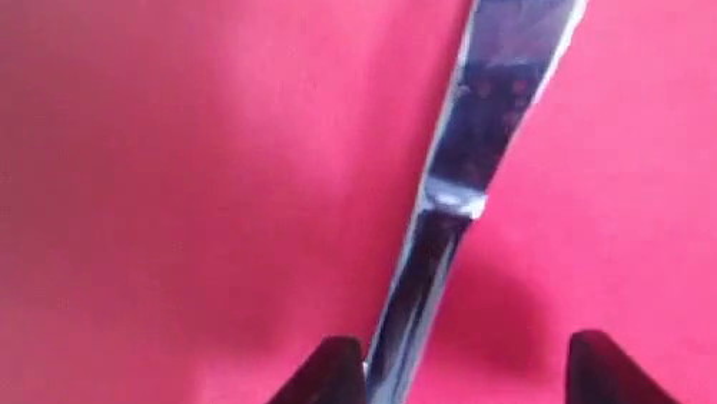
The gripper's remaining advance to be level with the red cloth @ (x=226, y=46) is 21 millimetres.
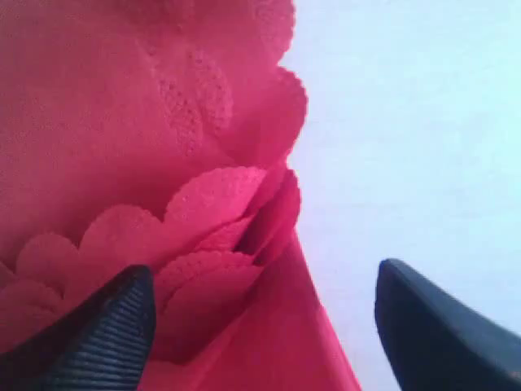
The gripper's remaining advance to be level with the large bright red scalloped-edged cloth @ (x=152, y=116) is 46 millimetres.
